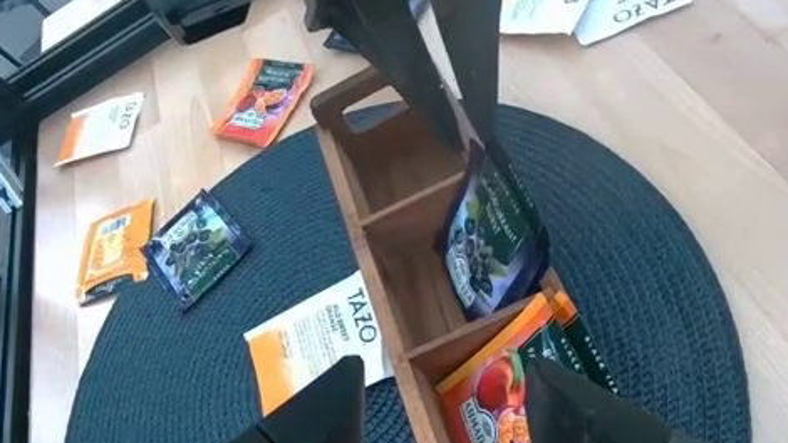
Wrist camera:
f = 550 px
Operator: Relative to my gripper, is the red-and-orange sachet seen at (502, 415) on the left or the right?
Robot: Right!
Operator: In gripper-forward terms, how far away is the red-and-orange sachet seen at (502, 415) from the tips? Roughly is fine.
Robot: The red-and-orange sachet seen at (502, 415): 10 cm.
